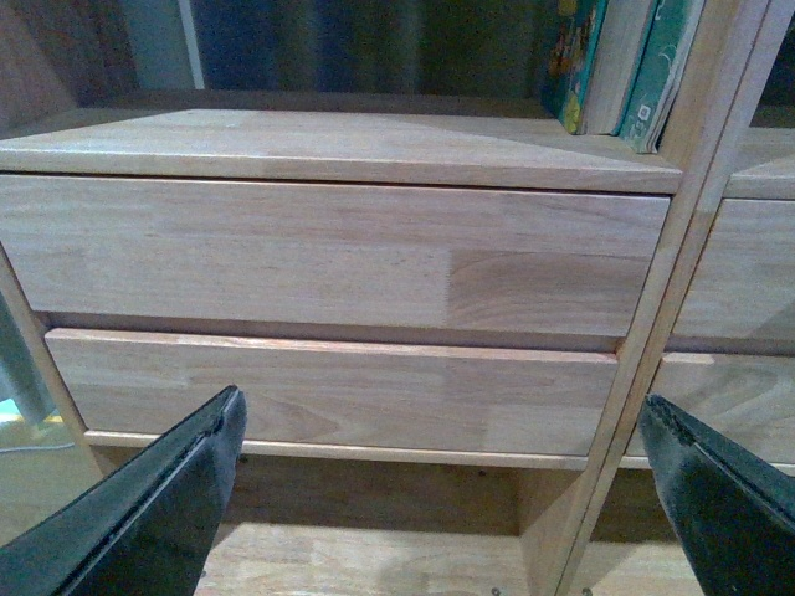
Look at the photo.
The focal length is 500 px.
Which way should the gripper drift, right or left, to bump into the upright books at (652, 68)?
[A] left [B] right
B

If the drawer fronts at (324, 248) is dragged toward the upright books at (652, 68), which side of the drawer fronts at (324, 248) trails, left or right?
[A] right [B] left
B

